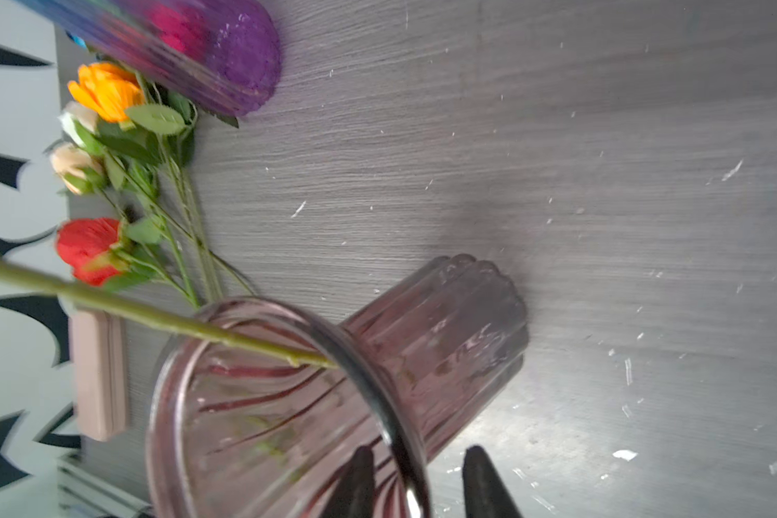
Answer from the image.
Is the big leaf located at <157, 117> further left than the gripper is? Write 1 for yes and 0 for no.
1
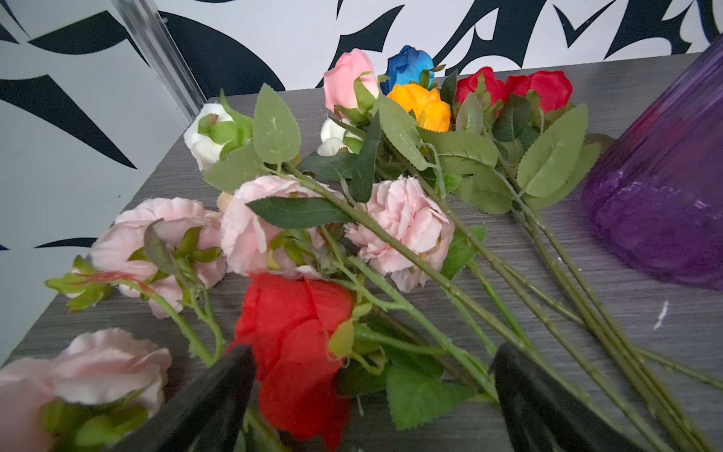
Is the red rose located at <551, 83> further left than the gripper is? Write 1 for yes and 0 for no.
0
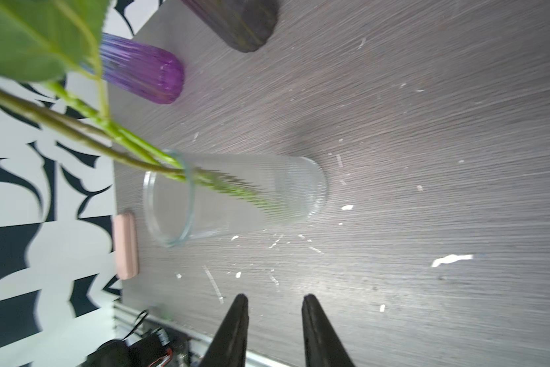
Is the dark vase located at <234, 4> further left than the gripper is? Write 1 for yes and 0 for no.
1
